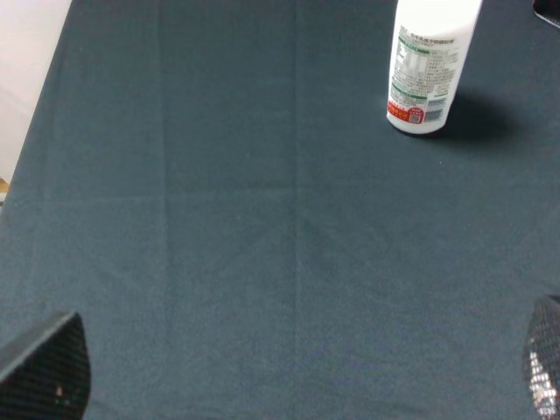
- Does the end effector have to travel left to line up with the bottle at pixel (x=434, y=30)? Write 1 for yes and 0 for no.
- 0
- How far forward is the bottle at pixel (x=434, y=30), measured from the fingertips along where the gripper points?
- 248 mm.
